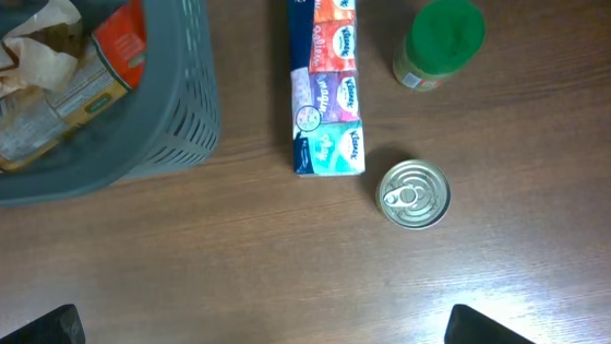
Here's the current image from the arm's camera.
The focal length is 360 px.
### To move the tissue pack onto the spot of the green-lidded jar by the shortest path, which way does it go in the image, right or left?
right

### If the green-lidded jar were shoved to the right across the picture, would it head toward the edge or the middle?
the edge

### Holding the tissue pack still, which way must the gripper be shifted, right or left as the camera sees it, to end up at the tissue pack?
right

